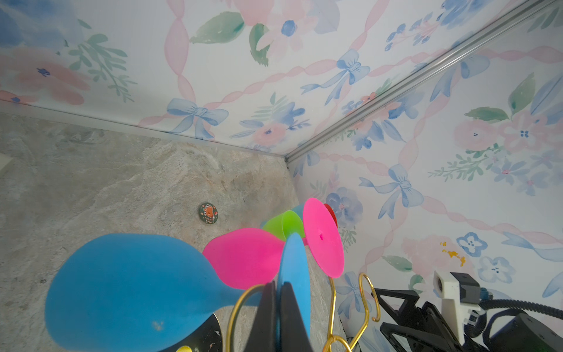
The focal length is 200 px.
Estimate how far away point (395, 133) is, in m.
0.689
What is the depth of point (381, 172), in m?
0.713
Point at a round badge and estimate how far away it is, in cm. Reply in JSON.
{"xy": [208, 210], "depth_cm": 45.8}
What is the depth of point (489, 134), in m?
0.556
